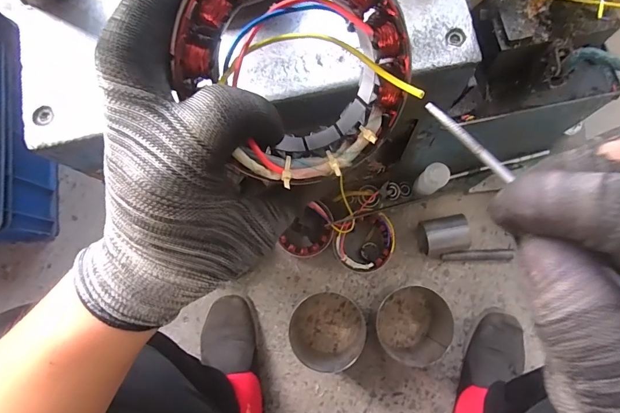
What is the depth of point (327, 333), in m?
0.625
